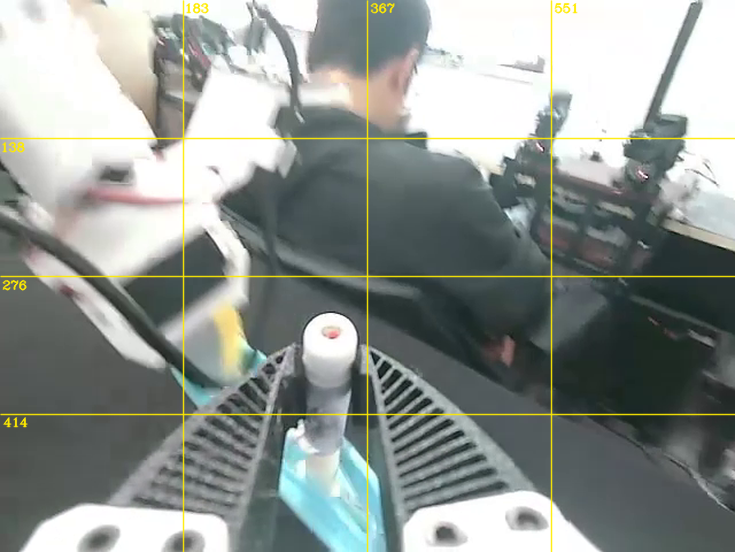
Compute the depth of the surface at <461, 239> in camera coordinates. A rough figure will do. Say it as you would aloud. sixty-seven centimetres
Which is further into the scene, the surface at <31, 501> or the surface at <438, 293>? the surface at <438, 293>
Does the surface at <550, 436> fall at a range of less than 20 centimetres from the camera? no
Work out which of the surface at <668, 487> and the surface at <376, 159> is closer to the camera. the surface at <668, 487>
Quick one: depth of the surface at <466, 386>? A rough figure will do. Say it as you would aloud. fifty-one centimetres
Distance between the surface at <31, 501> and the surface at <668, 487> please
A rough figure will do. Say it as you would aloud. forty-eight centimetres
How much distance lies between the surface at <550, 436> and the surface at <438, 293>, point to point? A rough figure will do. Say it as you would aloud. twenty-six centimetres
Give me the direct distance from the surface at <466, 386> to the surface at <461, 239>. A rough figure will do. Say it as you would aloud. twenty-two centimetres
